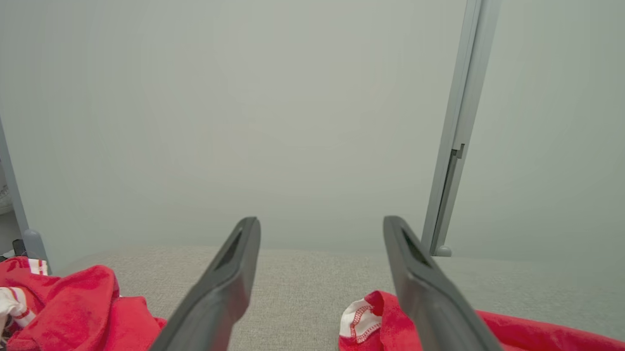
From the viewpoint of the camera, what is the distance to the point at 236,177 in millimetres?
710

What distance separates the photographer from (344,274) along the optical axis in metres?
0.410

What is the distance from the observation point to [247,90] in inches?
25.82

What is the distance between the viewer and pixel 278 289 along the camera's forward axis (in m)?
0.369

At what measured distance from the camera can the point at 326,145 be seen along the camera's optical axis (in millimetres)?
690

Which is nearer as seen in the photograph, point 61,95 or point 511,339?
point 511,339

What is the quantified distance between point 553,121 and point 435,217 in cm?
33.8

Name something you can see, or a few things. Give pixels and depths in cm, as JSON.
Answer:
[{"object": "jersey", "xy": [82, 316], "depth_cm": 24.2}]

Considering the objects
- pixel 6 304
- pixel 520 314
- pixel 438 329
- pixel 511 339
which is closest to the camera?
pixel 438 329

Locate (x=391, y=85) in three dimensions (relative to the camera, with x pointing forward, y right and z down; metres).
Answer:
(0.652, 0.166, -0.188)

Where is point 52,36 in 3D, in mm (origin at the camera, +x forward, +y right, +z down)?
(620, -509, -273)

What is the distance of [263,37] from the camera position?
626 mm

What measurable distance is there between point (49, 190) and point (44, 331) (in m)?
0.640

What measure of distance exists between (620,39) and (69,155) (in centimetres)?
121.4

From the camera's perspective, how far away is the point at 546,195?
72.0cm

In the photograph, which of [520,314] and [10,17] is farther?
[10,17]

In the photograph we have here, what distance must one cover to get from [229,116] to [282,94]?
0.120 m

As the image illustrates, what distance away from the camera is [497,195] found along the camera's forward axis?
28.62 inches
